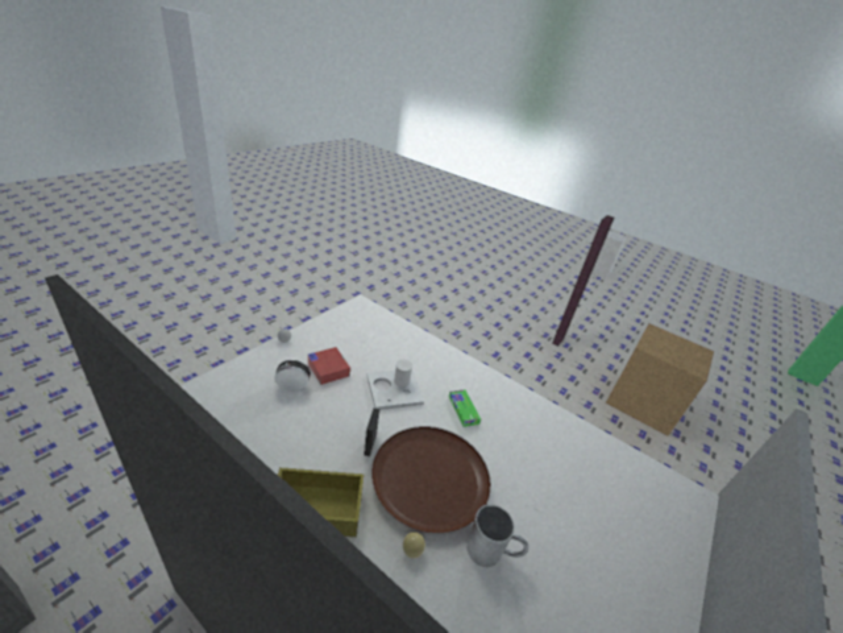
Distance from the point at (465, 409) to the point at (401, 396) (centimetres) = 17
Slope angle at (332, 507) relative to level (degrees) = 0
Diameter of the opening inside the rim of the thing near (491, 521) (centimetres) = 7
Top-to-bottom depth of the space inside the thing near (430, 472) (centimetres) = 2
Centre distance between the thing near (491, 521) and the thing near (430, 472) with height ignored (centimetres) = 18
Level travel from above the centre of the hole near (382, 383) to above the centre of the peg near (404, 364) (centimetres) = 6
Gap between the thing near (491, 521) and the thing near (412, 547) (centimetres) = 8
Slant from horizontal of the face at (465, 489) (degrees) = 0
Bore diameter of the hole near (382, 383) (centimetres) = 5
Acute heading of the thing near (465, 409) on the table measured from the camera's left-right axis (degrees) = 73
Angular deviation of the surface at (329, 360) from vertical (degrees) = 90
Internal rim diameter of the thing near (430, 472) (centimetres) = 26
